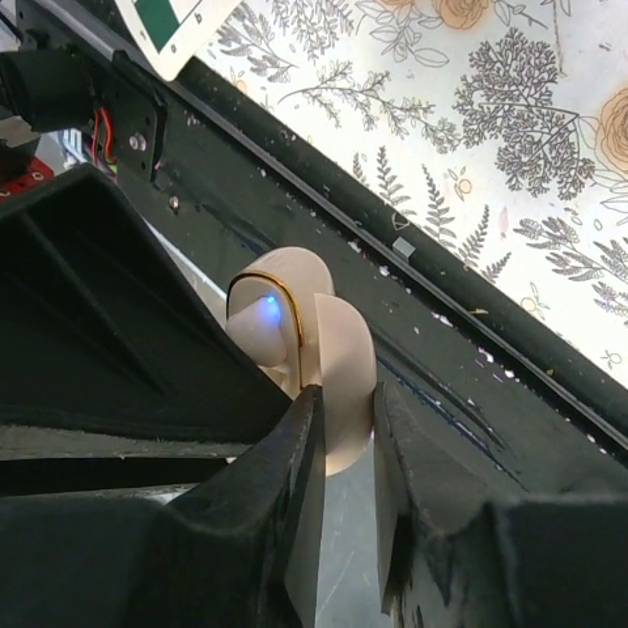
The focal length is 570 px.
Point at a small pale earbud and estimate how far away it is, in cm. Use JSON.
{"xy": [255, 321], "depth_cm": 14.3}
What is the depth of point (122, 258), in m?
0.134
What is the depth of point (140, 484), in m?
0.138
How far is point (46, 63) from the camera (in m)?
0.436
